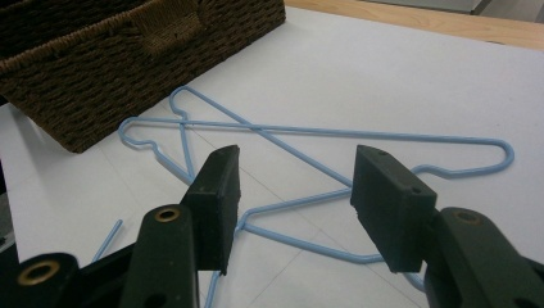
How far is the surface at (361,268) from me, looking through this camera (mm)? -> 186 millimetres
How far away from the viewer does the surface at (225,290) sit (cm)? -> 19.5 centimetres
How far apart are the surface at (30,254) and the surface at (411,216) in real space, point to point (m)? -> 0.323 metres
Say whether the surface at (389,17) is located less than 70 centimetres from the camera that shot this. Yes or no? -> yes
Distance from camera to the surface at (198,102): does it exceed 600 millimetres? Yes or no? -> no
